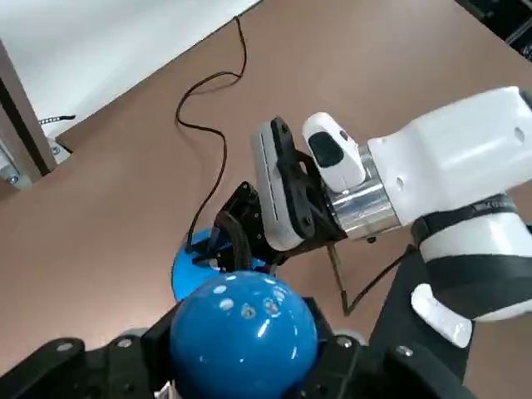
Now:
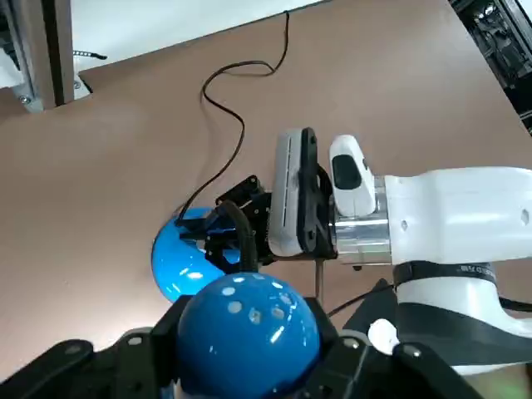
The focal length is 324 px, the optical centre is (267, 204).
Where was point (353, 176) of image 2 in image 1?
[334, 151]
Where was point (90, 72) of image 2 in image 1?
[66, 135]
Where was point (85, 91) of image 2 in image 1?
[65, 153]
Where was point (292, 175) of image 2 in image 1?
[272, 169]
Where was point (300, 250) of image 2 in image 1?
[301, 239]
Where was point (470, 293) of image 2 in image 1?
[493, 231]
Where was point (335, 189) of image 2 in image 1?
[320, 169]
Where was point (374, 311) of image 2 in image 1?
[409, 277]
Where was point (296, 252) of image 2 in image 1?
[297, 242]
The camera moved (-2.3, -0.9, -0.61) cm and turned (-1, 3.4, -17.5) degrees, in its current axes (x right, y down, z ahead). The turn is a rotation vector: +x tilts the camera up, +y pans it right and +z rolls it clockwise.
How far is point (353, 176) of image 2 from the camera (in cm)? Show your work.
In image 1: (334, 151)
Lens distortion: small
Without the rotation = (334, 151) rotated by (1, -3.4, 17.5) degrees = (328, 165)
Parallax in x = 328 - 353 = -25 px
Pixels from centre = 328 - 267 = 61 px
Depth = (focal length * move right - pixels from centre * move ahead) / parallax = (324 * (-2.3) - 61 * (-0.61)) / (-25) = (-745.2 - (-37.21)) / (-25) = -707.99 / (-25) = 28.3 cm
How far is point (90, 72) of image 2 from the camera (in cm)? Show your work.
In image 1: (66, 135)
Lens distortion: small
Without the rotation = (66, 135) rotated by (1, -3.4, 17.5) degrees = (70, 64)
Parallax in x = 70 - 90 = -20 px
Pixels from centre = 70 - 267 = -197 px
Depth = (focal length * move right - pixels from centre * move ahead) / parallax = (324 * (-2.3) - (-197) * (-0.61)) / (-20) = (-745.2 - 120.17) / (-20) = -865.37 / (-20) = 43.3 cm
